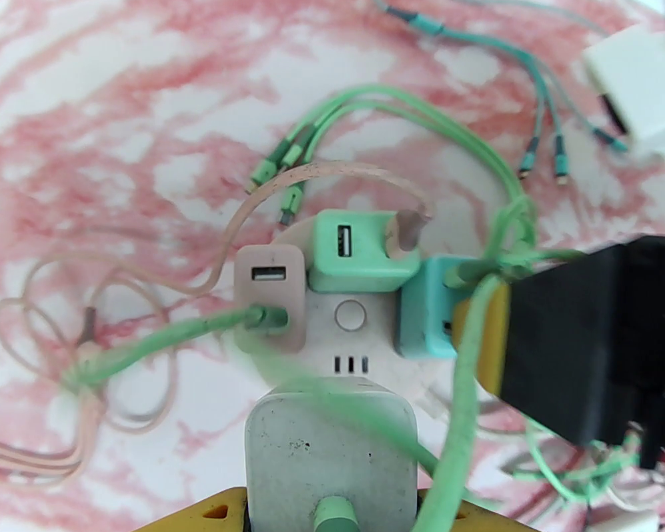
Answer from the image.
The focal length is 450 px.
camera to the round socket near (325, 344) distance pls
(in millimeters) 202 millimeters.
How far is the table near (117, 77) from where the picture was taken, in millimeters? I'd say 253 millimeters.
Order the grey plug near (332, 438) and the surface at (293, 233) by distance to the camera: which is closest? The grey plug near (332, 438) is nearer the lens.
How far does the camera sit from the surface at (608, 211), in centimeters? About 27.6 centimeters from the camera.
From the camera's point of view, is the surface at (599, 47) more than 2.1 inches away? Yes.
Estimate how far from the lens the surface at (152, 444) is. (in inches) 8.2 inches from the camera.
